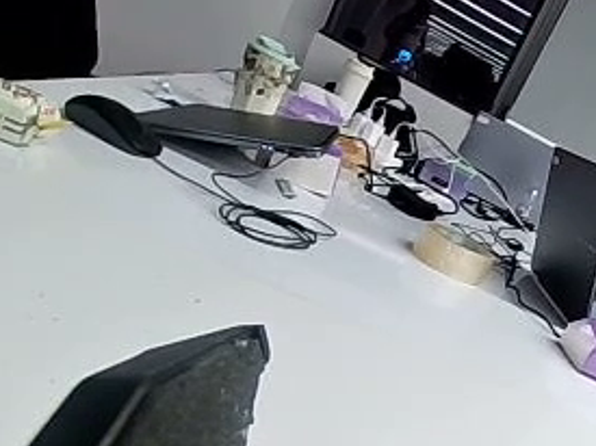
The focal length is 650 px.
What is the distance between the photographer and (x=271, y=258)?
2.050 feet

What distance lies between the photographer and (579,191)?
37.32 inches

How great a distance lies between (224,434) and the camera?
0.087 meters

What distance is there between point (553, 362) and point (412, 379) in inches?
11.15

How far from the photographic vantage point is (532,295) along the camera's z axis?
0.956m

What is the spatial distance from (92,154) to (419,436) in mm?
430

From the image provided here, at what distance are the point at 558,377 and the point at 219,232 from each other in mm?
376

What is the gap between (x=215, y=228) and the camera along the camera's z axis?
2.095 feet

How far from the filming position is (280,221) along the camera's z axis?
29.08 inches

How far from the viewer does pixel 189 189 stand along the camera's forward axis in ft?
2.347

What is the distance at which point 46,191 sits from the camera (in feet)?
1.800

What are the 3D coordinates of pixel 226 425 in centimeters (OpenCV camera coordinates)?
(-0.9, 2.6, 8.7)

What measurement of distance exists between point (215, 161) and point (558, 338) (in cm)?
49.4

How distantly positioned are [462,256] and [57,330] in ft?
1.920

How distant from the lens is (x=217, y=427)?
0.085 metres

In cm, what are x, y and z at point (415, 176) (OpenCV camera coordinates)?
(26.5, -10.7, 149.3)

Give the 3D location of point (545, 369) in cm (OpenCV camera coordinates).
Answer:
(26.3, 15.6, 66.1)

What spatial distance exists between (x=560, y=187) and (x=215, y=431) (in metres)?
1.059
